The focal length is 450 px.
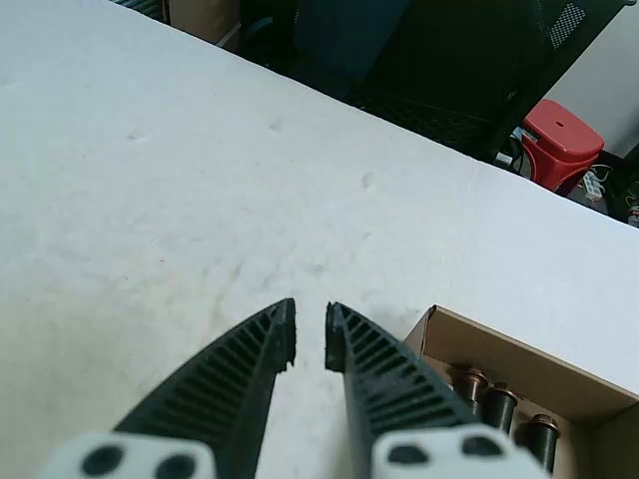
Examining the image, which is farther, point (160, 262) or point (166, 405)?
point (160, 262)

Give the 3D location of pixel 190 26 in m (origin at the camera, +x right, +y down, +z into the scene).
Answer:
(-0.430, -0.662, 1.402)

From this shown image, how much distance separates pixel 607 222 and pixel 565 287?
0.520 ft

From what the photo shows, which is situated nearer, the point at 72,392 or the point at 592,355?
the point at 72,392

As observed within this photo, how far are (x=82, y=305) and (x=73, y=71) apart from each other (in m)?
0.281

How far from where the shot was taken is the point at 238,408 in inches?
3.49

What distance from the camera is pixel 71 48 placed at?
0.477 metres

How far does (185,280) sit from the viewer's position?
32.6 centimetres

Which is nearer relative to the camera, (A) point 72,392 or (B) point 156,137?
(A) point 72,392

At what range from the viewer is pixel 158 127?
0.430 metres

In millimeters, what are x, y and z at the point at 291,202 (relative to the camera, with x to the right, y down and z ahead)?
(-35, -35, 409)

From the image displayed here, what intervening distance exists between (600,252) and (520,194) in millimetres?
104

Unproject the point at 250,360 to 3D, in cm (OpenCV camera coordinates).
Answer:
(-1.8, 2.8, 10.5)

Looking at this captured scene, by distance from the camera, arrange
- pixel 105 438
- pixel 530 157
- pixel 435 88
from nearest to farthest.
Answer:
1. pixel 105 438
2. pixel 435 88
3. pixel 530 157

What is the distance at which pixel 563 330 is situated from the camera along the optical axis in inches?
15.58

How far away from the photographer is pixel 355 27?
0.544 metres

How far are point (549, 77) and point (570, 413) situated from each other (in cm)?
51.8

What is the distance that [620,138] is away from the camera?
6.839 feet

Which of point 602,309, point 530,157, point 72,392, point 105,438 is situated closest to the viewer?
point 105,438

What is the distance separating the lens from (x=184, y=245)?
345 mm

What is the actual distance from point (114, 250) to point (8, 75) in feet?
0.787

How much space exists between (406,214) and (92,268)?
10.89 inches

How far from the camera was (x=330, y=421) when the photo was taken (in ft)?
0.941
